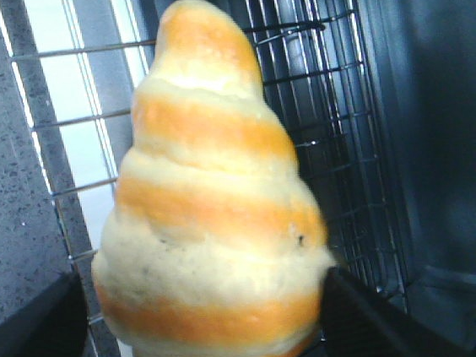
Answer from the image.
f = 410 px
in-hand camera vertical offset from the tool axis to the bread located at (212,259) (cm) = 1.8 up
